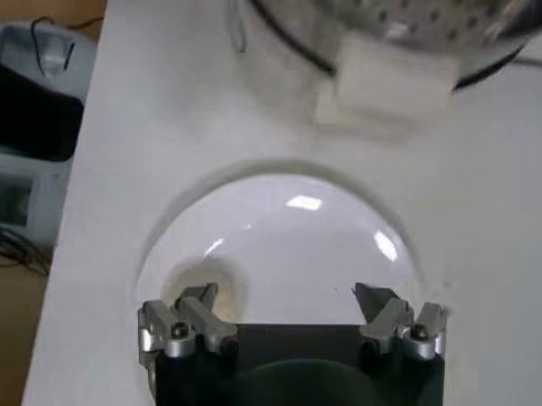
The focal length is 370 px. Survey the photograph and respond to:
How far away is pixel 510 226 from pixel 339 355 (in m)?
0.410

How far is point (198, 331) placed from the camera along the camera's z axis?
0.154 metres

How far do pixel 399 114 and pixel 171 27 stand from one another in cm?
31.2

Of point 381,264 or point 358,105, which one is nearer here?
point 358,105

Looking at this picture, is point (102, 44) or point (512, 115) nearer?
point (102, 44)

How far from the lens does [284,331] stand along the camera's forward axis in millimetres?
162

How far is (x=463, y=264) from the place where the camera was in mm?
436

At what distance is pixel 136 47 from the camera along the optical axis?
0.427m

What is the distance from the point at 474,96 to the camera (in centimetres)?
47.5

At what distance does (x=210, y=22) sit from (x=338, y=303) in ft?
1.191

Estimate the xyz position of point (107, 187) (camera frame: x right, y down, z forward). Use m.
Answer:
(-0.179, -0.017, 0.399)

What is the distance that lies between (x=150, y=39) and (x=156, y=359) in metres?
0.396

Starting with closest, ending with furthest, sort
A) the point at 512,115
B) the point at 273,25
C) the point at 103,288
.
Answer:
1. the point at 273,25
2. the point at 103,288
3. the point at 512,115

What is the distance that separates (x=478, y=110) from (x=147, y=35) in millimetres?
423

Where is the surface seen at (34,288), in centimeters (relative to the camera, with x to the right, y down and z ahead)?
(-74.4, 26.9, 113.9)

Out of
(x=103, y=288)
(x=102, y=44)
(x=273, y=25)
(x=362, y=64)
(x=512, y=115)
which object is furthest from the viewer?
(x=512, y=115)

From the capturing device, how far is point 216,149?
1.376 feet

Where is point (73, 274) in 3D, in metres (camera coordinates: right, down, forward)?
(-0.208, 0.075, 0.381)

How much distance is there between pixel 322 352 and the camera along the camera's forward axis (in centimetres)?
14.7

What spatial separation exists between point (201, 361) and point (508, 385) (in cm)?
44.4

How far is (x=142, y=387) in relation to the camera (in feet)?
1.224

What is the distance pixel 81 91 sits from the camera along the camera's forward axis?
0.944 metres
